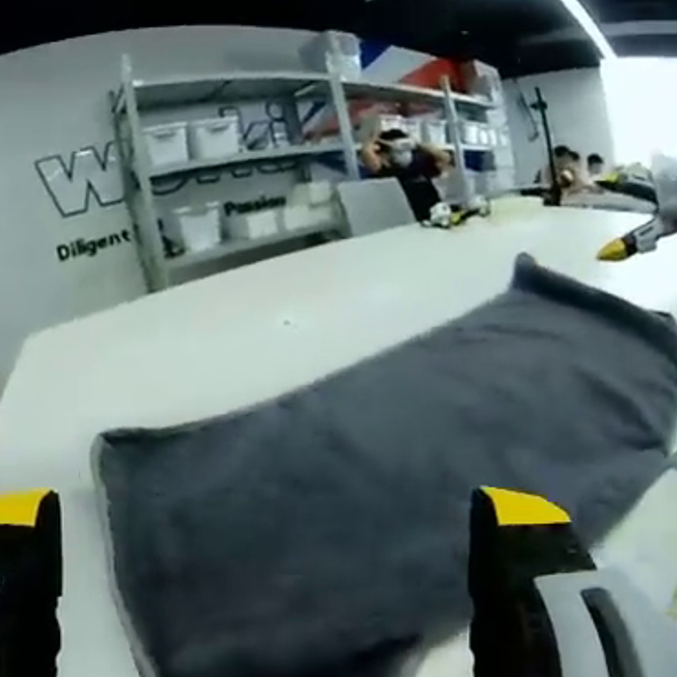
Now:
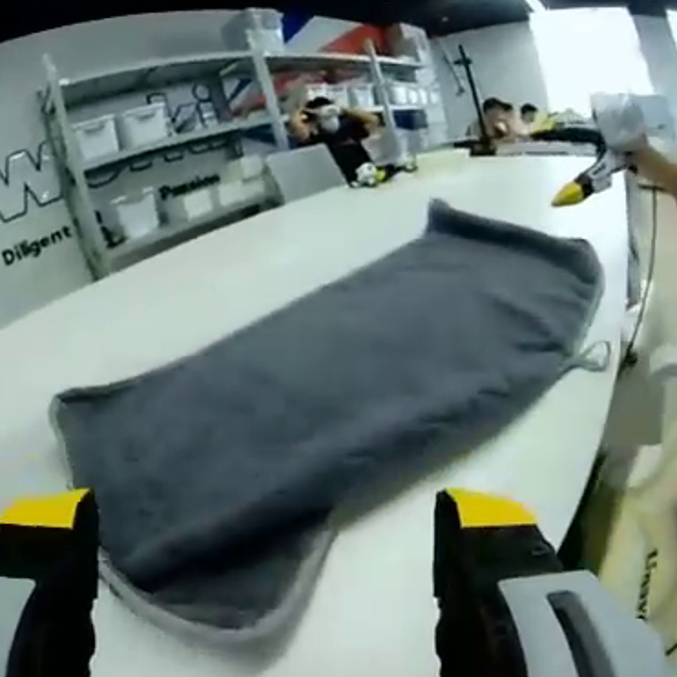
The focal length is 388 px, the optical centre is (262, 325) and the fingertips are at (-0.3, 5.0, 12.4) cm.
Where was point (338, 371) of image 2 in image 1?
[428, 450]
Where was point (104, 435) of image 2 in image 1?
[154, 491]
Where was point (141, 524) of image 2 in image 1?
[193, 617]
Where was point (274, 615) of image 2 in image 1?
out of view
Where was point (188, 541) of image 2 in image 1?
[251, 652]
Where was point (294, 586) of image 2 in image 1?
out of view
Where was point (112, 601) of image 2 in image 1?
out of view
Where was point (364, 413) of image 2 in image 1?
[456, 508]
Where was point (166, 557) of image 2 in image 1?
[224, 668]
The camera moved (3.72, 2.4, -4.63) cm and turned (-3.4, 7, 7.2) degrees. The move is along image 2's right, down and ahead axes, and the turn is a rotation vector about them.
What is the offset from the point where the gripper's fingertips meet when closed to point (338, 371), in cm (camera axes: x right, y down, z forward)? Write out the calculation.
Match in image 1: (428, 450)
Lens distortion: too large to triangulate
Depth ≈ 30.9 cm
Right of the camera ≈ 6.2 cm
Down from the camera ≈ 3.7 cm
Offset = (right, down, depth) − fingertips = (6.2, 3.7, 30.9) − (-0.3, 5.0, 12.4) = (6.5, -1.3, 18.5) cm
Between the fingers? no
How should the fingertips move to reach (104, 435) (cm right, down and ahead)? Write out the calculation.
Match in image 1: (154, 491)
Lens distortion: too large to triangulate
Depth ≈ 31.0 cm
Right of the camera ≈ -13.7 cm
Down from the camera ≈ 9.6 cm
Offset = (right, down, depth) − fingertips = (-13.7, 9.6, 31.0) − (-0.3, 5.0, 12.4) = (-13.4, 4.6, 18.6) cm
Between the fingers? no
